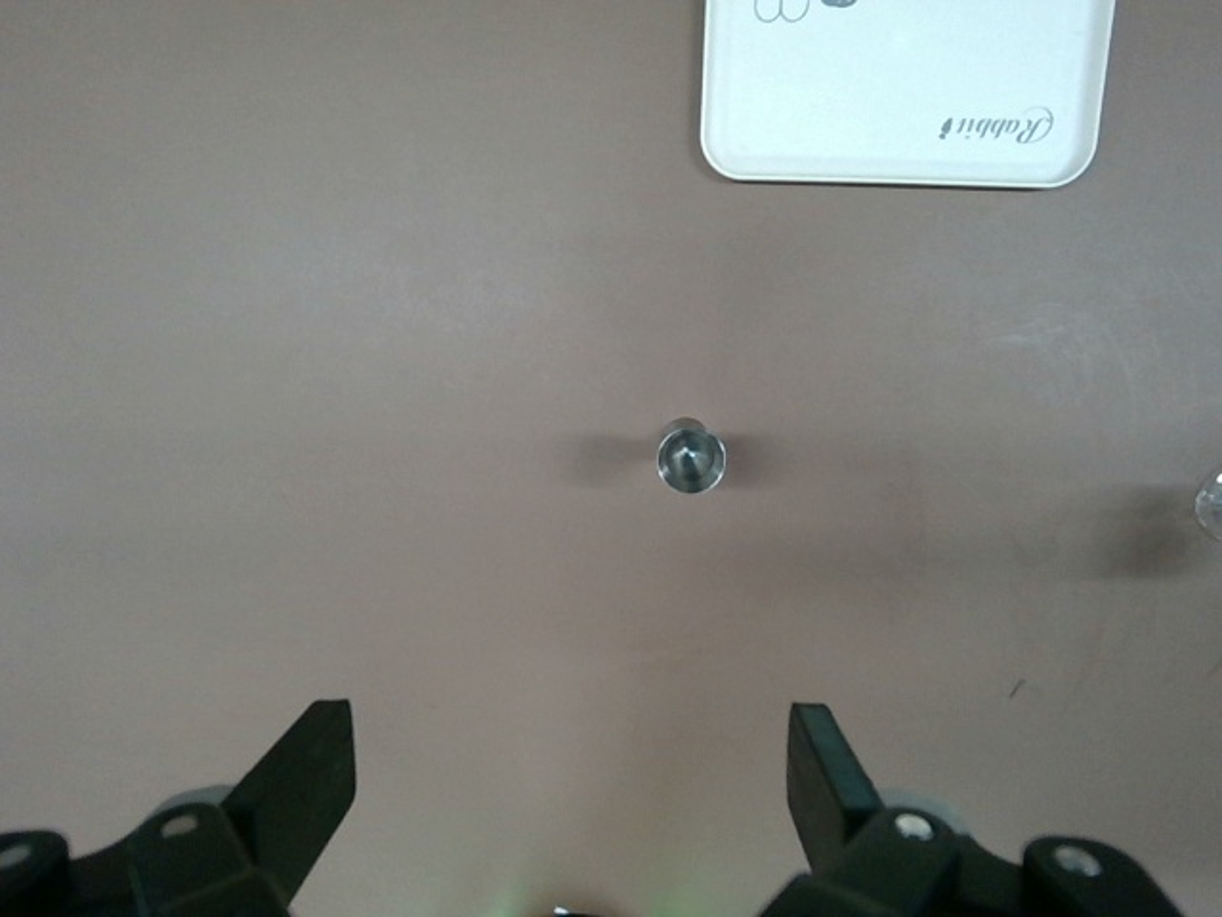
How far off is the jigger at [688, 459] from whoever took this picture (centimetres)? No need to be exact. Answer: Its depth is about 52cm.
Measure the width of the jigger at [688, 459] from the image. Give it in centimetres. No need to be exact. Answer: Around 5cm across.
